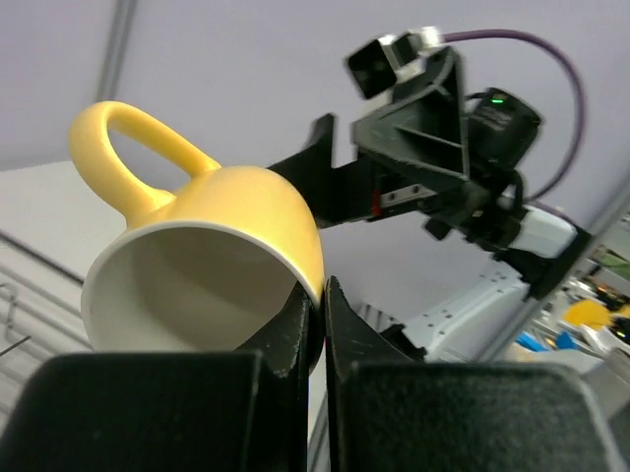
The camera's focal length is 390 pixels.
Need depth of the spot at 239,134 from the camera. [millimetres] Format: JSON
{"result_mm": 819}

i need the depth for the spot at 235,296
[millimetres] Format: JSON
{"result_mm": 179}

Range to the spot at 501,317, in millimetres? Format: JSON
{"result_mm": 819}

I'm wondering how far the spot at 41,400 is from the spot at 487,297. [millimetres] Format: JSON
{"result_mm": 578}

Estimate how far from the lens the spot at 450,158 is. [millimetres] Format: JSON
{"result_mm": 236}

